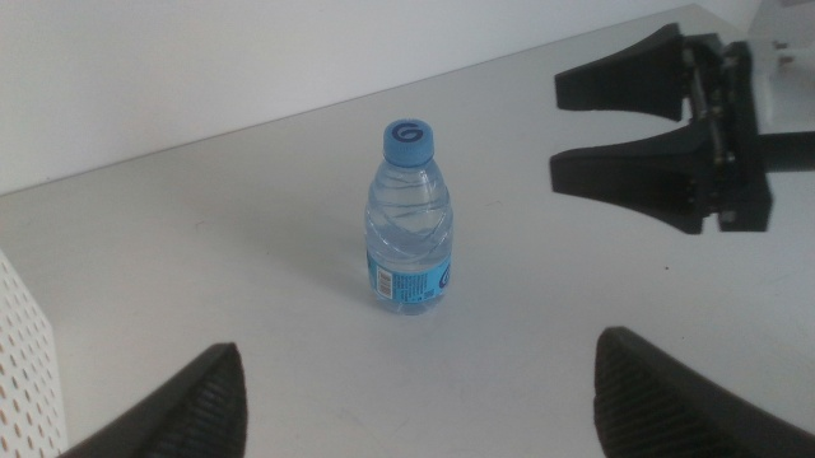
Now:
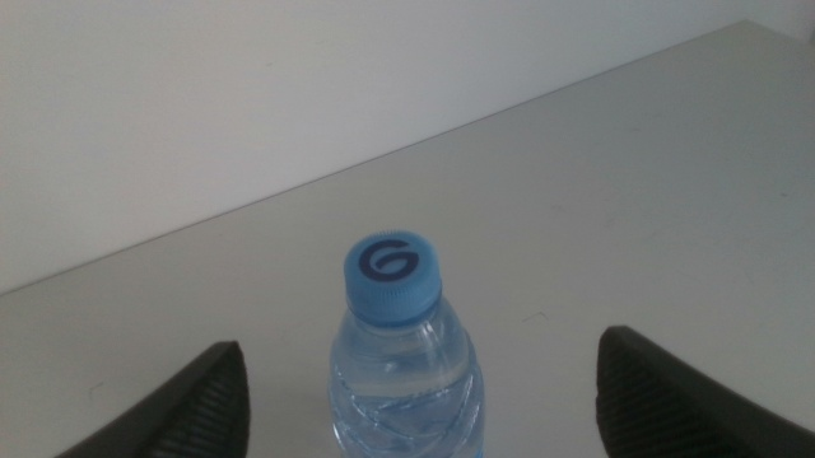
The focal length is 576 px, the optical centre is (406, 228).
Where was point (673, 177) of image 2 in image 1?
[612, 119]
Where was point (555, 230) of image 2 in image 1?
[520, 151]
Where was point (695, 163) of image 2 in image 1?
hidden
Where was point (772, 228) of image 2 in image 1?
hidden
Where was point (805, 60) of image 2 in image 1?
[740, 34]
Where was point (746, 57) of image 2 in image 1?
[694, 29]
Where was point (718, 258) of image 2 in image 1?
hidden
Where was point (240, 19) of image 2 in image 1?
out of view
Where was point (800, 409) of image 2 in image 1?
[658, 269]
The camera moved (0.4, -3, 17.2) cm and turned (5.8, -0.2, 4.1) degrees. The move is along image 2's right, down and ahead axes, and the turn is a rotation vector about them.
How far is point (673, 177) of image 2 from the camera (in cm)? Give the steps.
In image 1: (612, 119)
Lens distortion: small
With the camera's turn undone = (612, 119) rotated by (-5.8, 0.2, -4.1) degrees = (605, 164)
Shift in x = 605 - 673 = -68 px
Pixels from centre = 605 - 406 = 199 px
Depth = (focal length * move right - pixels from centre * move ahead) / shift = (576 * 0.4 - 199 * 17.2) / (-68) = (230.4 - 3422.8) / (-68) = -3192.4 / (-68) = 46.9 cm
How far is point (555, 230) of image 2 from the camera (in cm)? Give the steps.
In image 1: (520, 151)
Lens distortion: small
With the camera's turn undone = (520, 151) rotated by (-5.8, 0.2, -4.1) degrees = (517, 202)
Shift in x = 517 - 555 = -38 px
Pixels from centre = 517 - 406 = 111 px
Depth = (focal length * move right - pixels from centre * move ahead) / shift = (576 * 0.4 - 111 * 17.2) / (-38) = (230.4 - 1909.2) / (-38) = -1678.8 / (-38) = 44.2 cm
